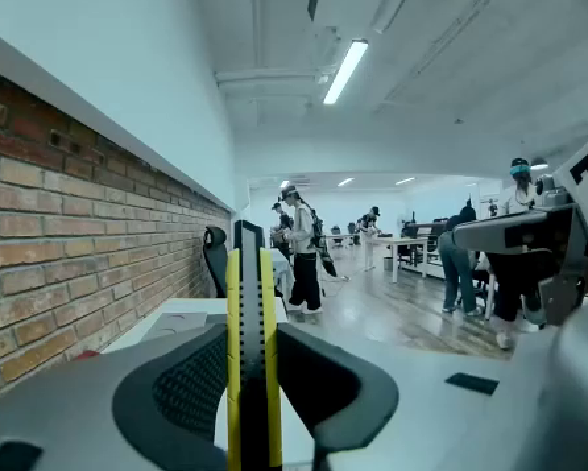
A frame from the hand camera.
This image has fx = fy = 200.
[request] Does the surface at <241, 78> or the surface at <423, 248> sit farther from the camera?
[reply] The surface at <423, 248>.
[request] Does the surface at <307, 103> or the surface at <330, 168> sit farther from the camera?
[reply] The surface at <330, 168>.
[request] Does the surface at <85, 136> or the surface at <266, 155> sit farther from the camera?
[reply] The surface at <266, 155>.
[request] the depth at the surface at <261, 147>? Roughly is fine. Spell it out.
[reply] Three hundred thirty-eight centimetres.
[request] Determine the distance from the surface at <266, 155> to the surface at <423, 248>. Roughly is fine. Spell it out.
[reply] Three hundred forty-three centimetres.
